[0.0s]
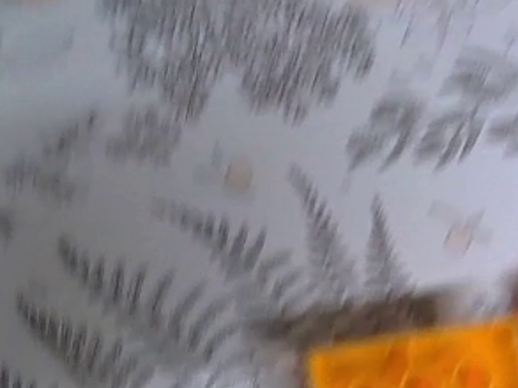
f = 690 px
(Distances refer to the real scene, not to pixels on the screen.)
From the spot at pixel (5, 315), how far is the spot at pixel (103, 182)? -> They're about 4.7 cm apart.
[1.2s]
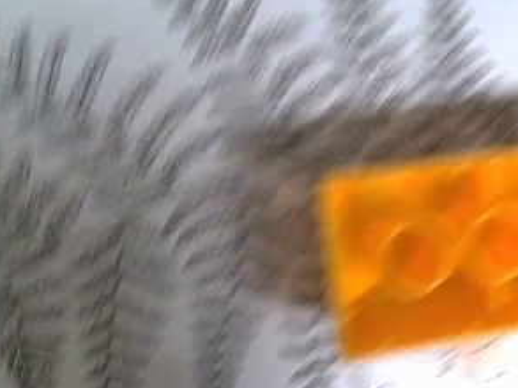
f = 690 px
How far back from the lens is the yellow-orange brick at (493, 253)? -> It's roughly 12.1 cm from the lens.
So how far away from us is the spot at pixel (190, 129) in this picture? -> The depth is 13.3 cm.
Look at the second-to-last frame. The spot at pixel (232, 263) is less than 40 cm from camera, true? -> yes
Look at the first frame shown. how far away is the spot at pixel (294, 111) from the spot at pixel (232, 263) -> Just about 5.2 cm.
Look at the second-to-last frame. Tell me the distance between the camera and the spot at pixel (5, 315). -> 19.2 cm or so.
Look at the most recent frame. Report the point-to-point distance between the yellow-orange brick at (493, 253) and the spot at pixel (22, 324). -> Somewhere around 8.8 cm.
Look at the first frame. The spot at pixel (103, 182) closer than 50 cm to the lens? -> yes
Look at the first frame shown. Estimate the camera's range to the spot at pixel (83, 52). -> The depth is 21.1 cm.
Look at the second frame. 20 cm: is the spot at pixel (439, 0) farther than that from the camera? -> no
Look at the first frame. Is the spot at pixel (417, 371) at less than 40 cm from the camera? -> yes
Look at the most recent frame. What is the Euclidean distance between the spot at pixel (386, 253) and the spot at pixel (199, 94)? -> I'd say 4.6 cm.
